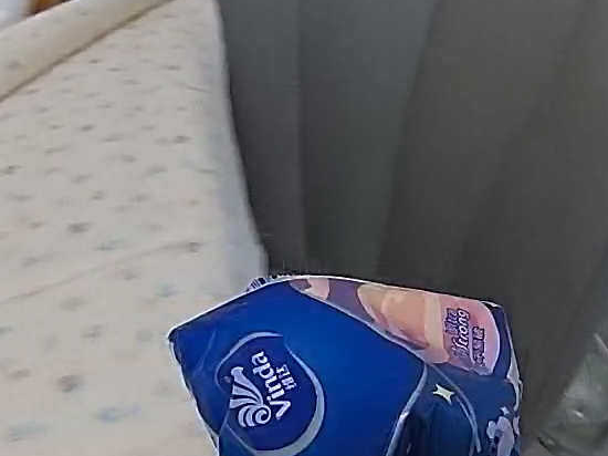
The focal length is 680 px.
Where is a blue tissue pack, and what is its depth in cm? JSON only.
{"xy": [356, 406], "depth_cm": 10.2}
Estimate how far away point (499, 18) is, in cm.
45.1
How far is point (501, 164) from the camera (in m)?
0.475
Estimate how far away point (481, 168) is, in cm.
49.3
